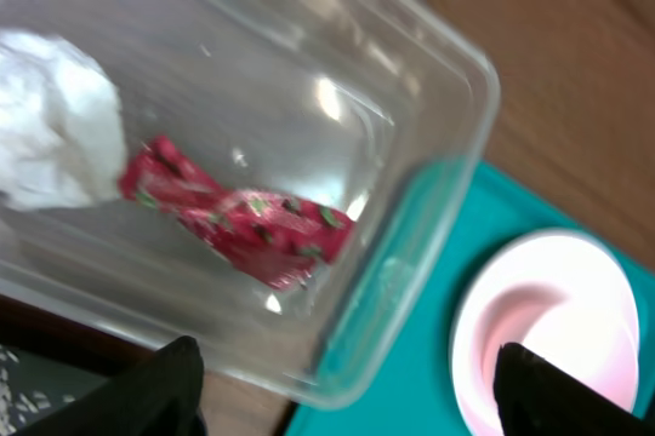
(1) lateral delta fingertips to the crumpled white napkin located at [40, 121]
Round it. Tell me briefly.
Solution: 15cm to the left, more or less.
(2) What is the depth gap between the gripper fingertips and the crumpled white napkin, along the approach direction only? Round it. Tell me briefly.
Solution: About 13cm.
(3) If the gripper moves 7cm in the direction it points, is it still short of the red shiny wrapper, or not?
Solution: yes
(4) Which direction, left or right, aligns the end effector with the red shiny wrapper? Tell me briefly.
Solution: I'd say left.
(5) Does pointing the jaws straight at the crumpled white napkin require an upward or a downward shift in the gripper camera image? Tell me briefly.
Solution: Move the hand up.
